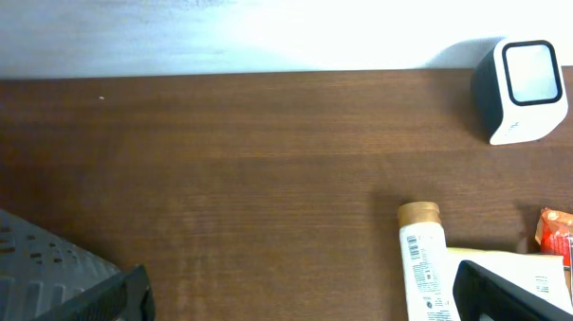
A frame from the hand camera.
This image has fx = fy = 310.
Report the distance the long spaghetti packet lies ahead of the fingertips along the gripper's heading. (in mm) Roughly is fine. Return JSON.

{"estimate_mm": 221}

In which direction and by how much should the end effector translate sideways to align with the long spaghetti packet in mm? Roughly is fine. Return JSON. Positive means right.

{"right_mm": 316}

